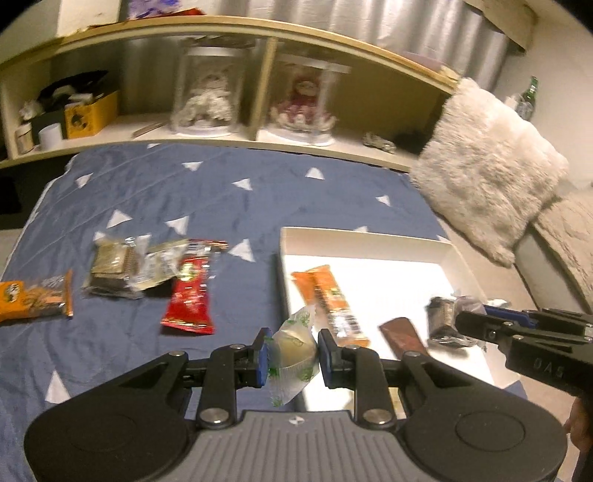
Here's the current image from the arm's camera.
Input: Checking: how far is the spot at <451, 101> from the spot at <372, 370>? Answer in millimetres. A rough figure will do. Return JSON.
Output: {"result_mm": 747}
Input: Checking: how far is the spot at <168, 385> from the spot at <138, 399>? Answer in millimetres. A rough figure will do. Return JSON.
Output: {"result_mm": 13}
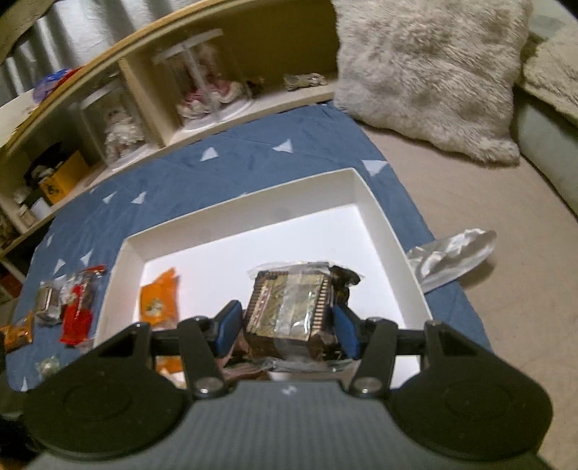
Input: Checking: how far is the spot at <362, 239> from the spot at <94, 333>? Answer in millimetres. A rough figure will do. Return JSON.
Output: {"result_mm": 391}
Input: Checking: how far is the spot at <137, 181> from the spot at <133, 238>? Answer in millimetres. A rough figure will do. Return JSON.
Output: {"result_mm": 244}
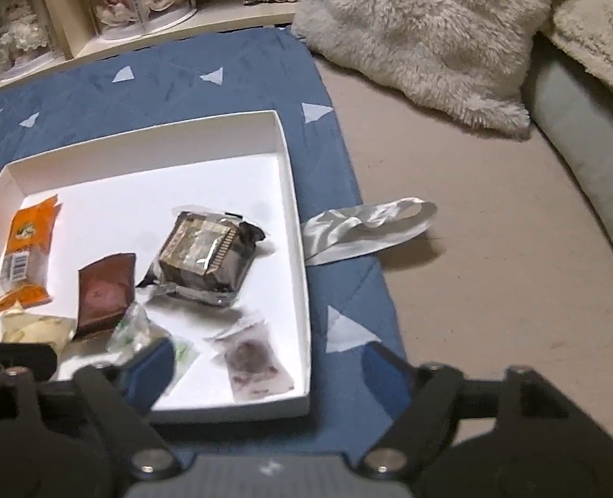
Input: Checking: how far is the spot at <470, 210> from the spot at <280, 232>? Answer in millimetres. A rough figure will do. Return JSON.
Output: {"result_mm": 196}
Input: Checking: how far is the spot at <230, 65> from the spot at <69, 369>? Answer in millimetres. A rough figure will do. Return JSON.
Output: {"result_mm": 436}
